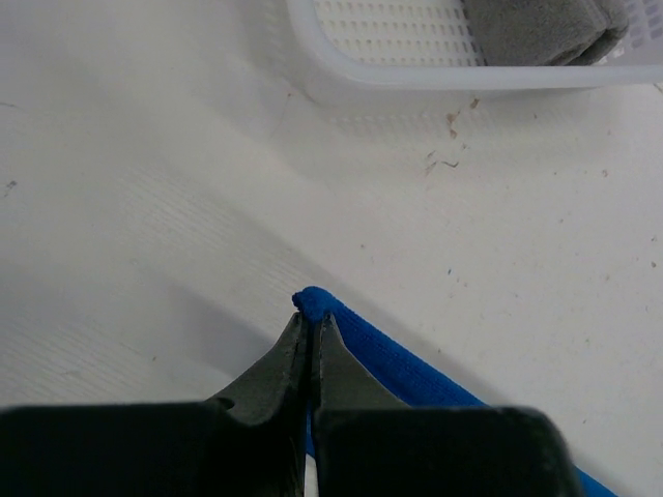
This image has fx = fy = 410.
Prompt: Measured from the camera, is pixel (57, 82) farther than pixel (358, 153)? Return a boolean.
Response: false

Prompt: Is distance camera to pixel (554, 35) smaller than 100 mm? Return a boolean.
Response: false

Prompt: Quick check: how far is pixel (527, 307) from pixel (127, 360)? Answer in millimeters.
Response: roughly 310 mm

